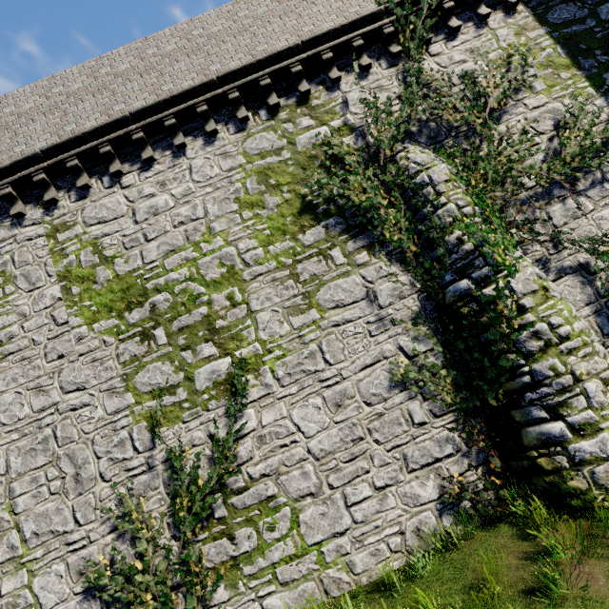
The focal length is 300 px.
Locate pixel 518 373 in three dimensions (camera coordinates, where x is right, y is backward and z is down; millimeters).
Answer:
(4464, -6363, 1442)

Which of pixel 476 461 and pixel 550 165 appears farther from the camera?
pixel 550 165

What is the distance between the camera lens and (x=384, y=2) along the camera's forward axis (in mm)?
9008

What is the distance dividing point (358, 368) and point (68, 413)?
7205 mm

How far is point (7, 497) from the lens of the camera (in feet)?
23.6

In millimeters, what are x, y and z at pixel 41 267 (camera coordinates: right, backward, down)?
(-7257, -8398, -1010)

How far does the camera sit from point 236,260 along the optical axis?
813 cm

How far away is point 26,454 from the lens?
736cm

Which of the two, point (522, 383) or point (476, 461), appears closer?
point (522, 383)

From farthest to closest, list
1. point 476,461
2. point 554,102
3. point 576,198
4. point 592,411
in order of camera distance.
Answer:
point 554,102, point 576,198, point 476,461, point 592,411

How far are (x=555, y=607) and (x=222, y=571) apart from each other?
602 centimetres

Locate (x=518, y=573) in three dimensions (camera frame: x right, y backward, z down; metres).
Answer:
(3.54, -5.05, 4.46)

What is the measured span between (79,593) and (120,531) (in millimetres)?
1437

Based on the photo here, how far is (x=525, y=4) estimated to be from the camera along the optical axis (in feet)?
30.8

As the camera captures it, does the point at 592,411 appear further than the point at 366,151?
No

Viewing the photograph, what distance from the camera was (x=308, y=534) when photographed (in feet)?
21.9

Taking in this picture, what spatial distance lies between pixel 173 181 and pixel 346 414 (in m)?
7.92

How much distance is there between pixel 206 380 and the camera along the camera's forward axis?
7.50m

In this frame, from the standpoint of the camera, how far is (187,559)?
256 inches

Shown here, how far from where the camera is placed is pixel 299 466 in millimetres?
6973

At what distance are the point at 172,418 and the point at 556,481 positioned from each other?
8.16m

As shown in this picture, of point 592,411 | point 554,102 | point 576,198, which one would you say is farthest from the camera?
point 554,102

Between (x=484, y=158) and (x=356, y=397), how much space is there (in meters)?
6.92
